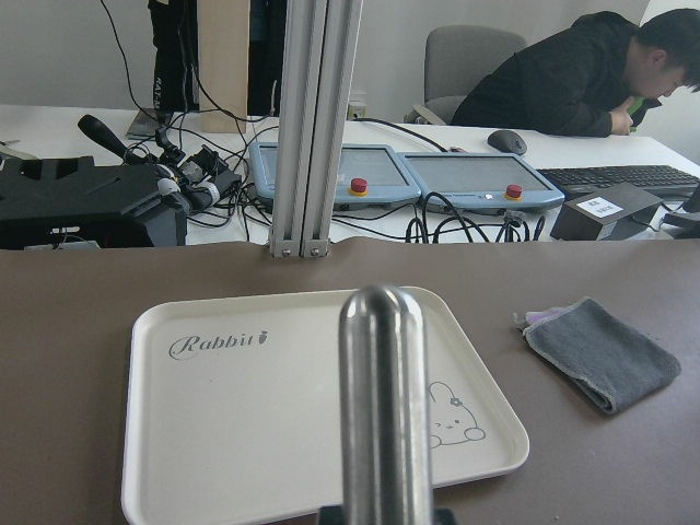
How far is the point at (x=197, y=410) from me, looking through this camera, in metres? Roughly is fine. about 0.40 metres
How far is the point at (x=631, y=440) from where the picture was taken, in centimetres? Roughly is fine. about 44 centimetres
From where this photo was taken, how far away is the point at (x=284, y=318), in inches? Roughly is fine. about 20 inches
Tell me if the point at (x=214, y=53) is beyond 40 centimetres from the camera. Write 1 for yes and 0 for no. 1
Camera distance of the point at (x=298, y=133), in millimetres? about 497 millimetres
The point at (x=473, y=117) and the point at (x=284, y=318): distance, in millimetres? about 1424 millimetres
